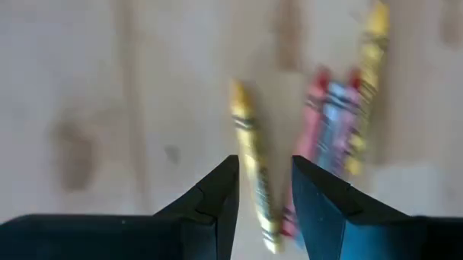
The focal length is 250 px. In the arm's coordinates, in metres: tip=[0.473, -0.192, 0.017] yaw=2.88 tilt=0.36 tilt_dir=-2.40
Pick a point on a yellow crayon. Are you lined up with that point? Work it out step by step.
Yellow crayon: pixel (376, 33)
Going straight down, the gripper lands at: (257, 160)
Gap right in the picture ≈ 0.065 m
Gap up in the picture ≈ 0.068 m
Picture right, in the arm's axes = (cos(yaw), sin(yaw)) = (cos(2.88), sin(2.88)) = (-0.966, 0.259)
Picture up, in the arm's axes = (-sin(yaw), cos(yaw)) = (-0.259, -0.966)
Move = gap right · picture right + gap up · picture up = 0.065 · (-0.966, 0.259) + 0.068 · (-0.259, -0.966) = (-0.080, -0.049) m
Target = tip + move = (0.473, -0.192) + (-0.080, -0.049) = (0.393, -0.241) m
Length of the move = √((-0.080)² + (-0.049)²) = 0.094 m
Lined up (within 0.02 m)? 0.094 ≥ 0.02, so no
